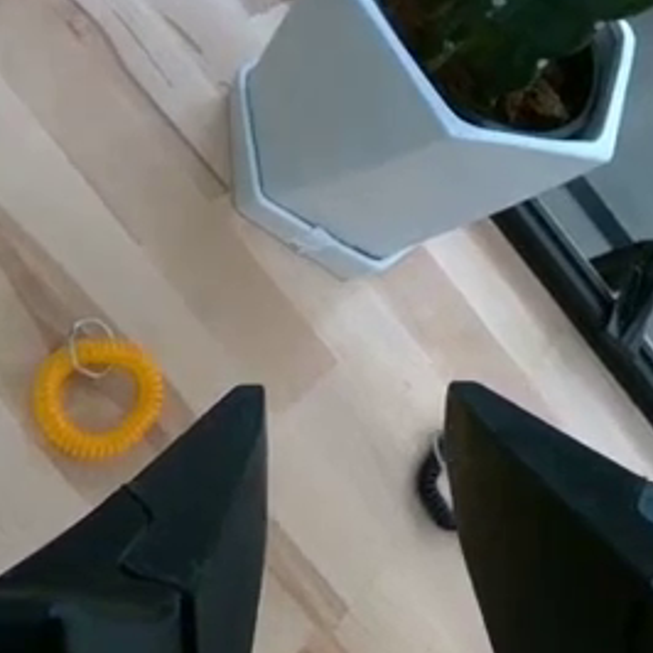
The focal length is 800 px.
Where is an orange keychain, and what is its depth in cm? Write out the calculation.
Position in the image: (94, 354)
Endpoints: (54, 445), (138, 346)
Size in pixels = √((138 - 54)² + (445 - 346)²) = 130 px
True size ≈ 5.2 cm
Distance from the camera = focal length × true size / size in pixels = 800 × 5.2 / 130 = 32.0 cm
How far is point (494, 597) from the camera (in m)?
0.089
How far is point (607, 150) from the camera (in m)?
0.300
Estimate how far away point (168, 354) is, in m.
0.350
